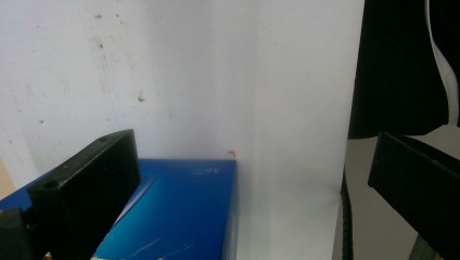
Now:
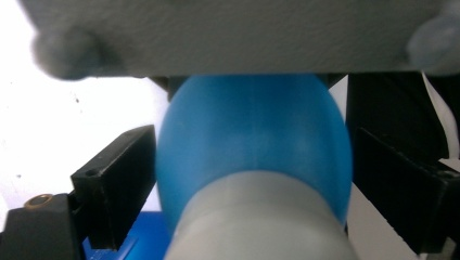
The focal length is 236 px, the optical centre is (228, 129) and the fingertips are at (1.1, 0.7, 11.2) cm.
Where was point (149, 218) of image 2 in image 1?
[164, 166]
